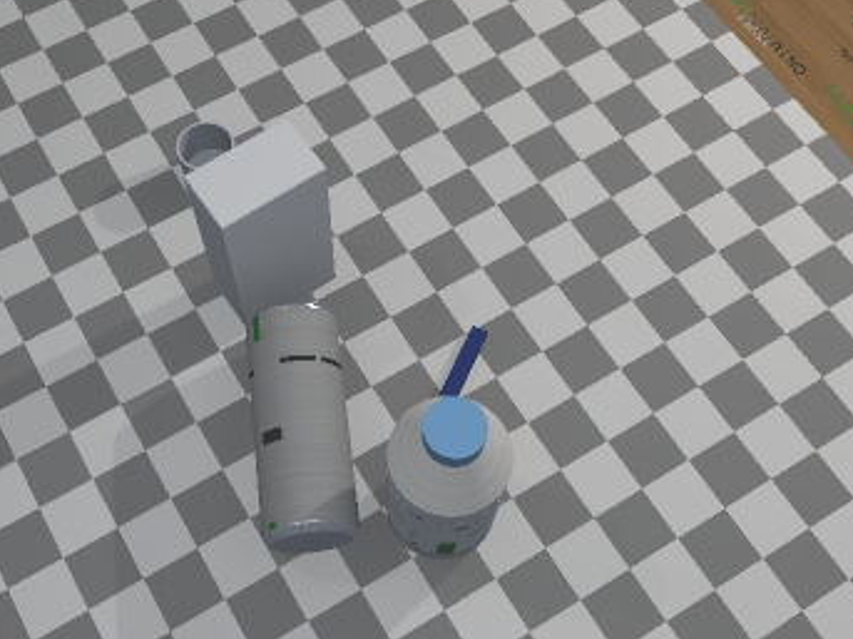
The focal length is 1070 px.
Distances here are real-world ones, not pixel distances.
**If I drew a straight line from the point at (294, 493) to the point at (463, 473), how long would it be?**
103 mm

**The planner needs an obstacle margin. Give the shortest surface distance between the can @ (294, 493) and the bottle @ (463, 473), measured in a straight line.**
16 mm

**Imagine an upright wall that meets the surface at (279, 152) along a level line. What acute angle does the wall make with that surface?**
90 deg

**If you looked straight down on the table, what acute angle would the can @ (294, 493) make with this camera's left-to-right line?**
82 deg

